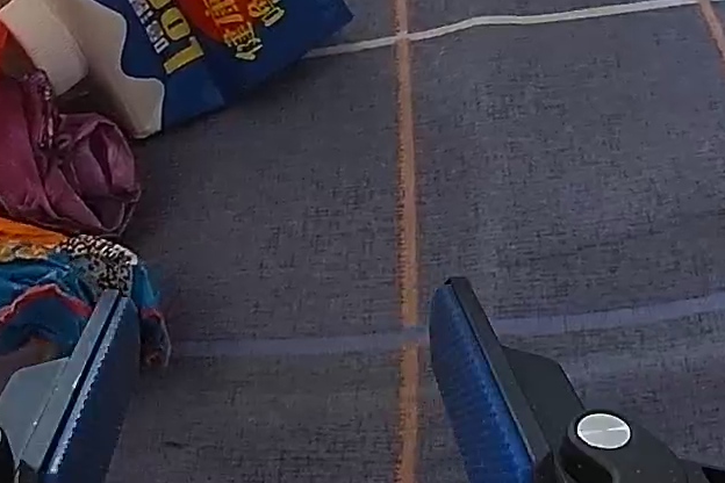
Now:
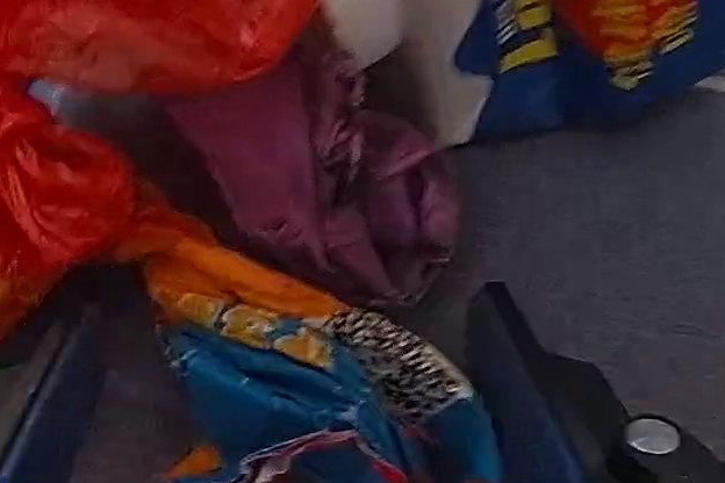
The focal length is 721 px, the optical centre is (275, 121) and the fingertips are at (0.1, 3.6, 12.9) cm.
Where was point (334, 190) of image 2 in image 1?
[47, 163]
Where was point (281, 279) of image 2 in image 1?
[28, 227]
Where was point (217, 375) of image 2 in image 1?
out of view
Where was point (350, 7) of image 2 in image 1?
[46, 48]
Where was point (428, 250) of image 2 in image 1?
[122, 196]
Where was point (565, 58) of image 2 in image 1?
[207, 53]
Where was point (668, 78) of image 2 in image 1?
[282, 46]
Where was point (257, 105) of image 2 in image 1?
out of view
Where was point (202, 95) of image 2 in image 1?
out of view
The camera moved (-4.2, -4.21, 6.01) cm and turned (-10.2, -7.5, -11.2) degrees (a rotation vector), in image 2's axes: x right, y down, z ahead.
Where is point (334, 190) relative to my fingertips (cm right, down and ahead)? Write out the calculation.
Same point in image 1: (47, 163)
Lens distortion: small
Corrected for the turn = (47, 163) rotated by (10.2, 7.5, 11.2) degrees = (154, 0)
Disparity in y = 0 - 190 = -190 px
Pixels from centre = 0 - 121 = -121 px
Depth = (focal length · move down - pixels from centre · move ahead) / disparity = (721 · (-4.21) - (-121) · 6.01) / (-190) = (-3035.41 - (-727.21)) / (-190) = -2308.2 / (-190) = 12.1 cm
Right of the camera = (x - centre x) · depth / focal length = (334 - 275) · 12.1 / 721 = 1.0 cm
Down from the camera = (y - centre y) · depth / focal length = (190 - 121) · 12.1 / 721 = 1.2 cm
Offset = (right, down, depth) - fingertips = (1.0, 1.2, 12.1) - (0.1, 3.6, 12.9) = (0.9, -2.4, -0.8) cm
Between the fingers? no
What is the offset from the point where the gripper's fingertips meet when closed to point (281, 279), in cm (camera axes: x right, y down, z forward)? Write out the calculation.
Same point in image 1: (28, 227)
Lens distortion: small
Corrected for the turn = (28, 227) rotated by (10.2, 7.5, 11.2) degrees = (127, 58)
Disparity in y = 58 - 279 = -221 px
Pixels from centre = 58 - 121 = -63 px
Depth = (focal length · move down - pixels from centre · move ahead) / disparity = (721 · (-4.21) - (-63) · 6.01) / (-221) = (-3035.41 - (-378.63)) / (-221) = -2656.78 / (-221) = 12.0 cm
Right of the camera = (x - centre x) · depth / focal length = (281 - 275) · 12.0 / 721 = 0.1 cm
Down from the camera = (y - centre y) · depth / focal length = (279 - 121) · 12.0 / 721 = 2.6 cm
Offset = (right, down, depth) - fingertips = (0.1, 2.6, 12.0) - (0.1, 3.6, 12.9) = (0.0, -1.0, -0.9) cm
Between the fingers? maybe
